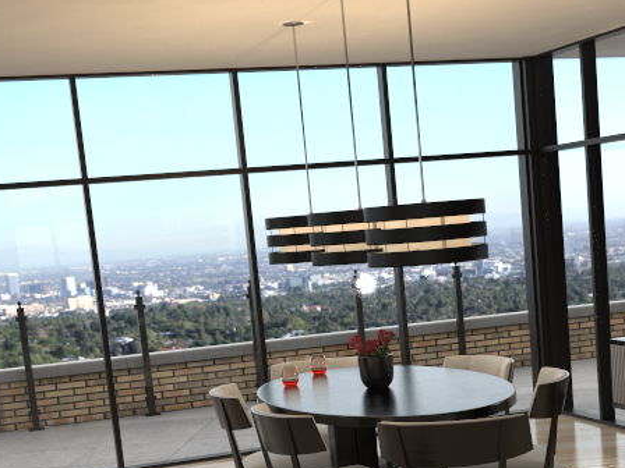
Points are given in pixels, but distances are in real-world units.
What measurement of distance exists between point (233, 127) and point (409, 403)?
150 inches

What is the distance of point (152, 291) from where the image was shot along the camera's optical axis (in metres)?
8.84

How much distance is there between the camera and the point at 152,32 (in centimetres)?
721

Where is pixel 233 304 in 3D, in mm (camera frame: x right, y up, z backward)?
(-565, -509, -8991)

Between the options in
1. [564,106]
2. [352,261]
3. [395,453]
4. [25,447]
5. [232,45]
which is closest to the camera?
[395,453]

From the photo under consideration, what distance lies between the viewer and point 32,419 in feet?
28.2

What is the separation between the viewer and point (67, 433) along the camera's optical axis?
341 inches

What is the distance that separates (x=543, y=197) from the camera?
31.2ft

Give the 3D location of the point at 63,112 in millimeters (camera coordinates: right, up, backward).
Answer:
(-1657, 792, -8714)

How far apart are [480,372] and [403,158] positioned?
2.70 m

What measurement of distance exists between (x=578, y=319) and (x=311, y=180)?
2.24m

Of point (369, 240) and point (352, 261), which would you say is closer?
point (369, 240)

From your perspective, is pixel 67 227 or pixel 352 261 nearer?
pixel 352 261

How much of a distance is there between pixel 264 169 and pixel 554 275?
2380mm

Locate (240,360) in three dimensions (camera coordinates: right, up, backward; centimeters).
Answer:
(-52, -91, -899)

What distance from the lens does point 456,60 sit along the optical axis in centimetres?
941

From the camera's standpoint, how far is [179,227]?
8.90 m

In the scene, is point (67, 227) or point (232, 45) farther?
point (67, 227)

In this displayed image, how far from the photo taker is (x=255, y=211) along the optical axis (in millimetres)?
9045

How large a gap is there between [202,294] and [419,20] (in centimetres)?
266

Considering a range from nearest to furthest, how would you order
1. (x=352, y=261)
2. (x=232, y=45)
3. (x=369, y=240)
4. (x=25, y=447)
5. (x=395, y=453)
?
(x=395, y=453) < (x=369, y=240) < (x=352, y=261) < (x=232, y=45) < (x=25, y=447)

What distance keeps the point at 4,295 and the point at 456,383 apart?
146 inches

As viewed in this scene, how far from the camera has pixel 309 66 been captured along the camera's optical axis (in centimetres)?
911
